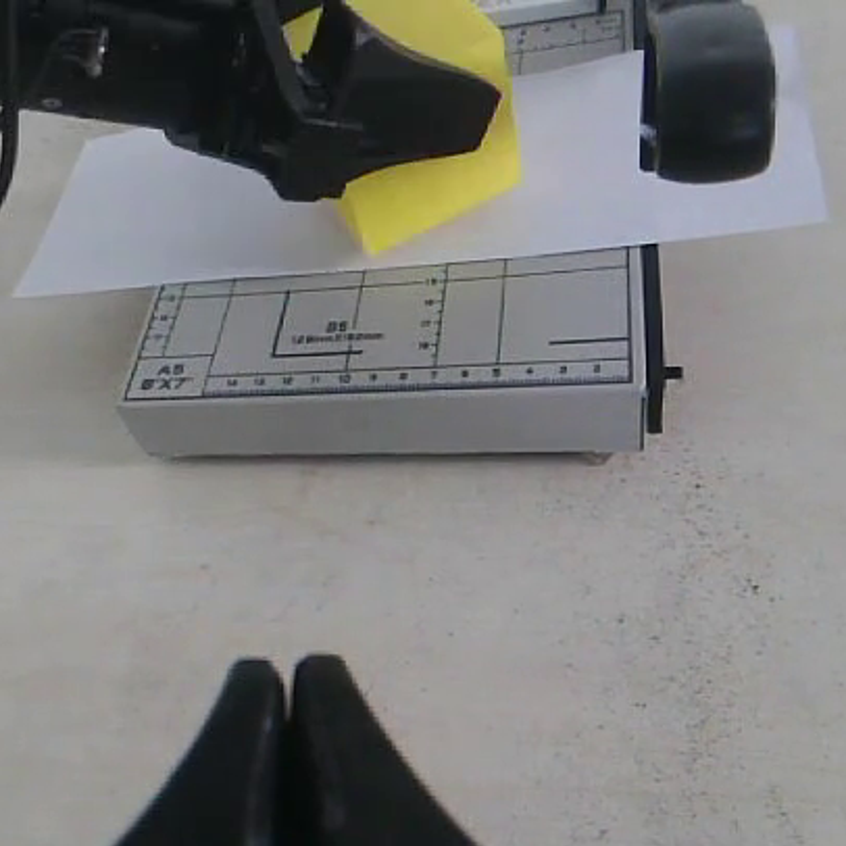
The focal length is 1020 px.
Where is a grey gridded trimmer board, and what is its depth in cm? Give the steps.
Pixel: (492, 355)
Edges: (137, 356), (646, 349)
Apparent size = √((646 - 137)² + (356 - 349)²) = 509 px
Real size ≈ 17.6 cm
Depth = focal length × real size / apparent size = 1020 × 17.6 / 509 = 35.3 cm
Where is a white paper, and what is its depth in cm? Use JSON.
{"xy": [151, 213], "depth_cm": 42.8}
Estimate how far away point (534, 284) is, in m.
0.35
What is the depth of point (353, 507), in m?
0.36
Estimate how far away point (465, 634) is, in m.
0.32
